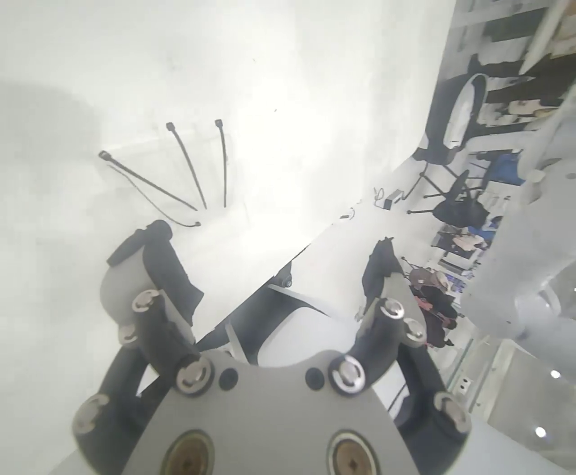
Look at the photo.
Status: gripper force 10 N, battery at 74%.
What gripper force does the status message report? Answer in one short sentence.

The gripper force is 10 N.

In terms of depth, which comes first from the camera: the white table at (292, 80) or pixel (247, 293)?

the white table at (292, 80)

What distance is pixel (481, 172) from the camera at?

2.92m

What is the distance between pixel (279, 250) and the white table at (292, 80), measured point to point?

0.22m

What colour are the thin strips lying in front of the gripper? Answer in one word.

Black

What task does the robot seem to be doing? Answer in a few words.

Picking up cable ties

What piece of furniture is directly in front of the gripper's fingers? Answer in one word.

Table

